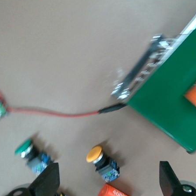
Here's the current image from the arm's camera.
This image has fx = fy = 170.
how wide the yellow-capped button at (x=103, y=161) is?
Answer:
4.3 cm
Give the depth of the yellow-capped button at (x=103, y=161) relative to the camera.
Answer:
35.9 cm
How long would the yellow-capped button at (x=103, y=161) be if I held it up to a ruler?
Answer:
8.3 cm
